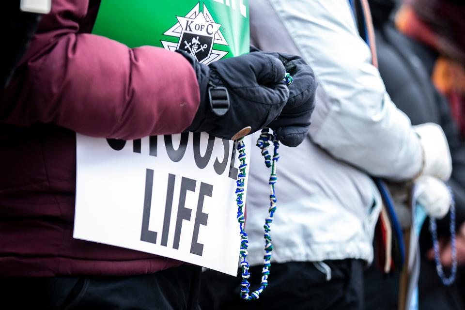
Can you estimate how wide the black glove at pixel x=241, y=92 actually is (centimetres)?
10.8 cm
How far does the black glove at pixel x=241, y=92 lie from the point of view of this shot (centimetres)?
120.8 cm
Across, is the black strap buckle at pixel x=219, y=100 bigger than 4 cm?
no
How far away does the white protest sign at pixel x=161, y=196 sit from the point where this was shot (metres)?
1.231 m
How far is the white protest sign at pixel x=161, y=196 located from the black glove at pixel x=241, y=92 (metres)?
0.187 m
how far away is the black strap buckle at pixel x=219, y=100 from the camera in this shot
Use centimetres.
118.8 cm
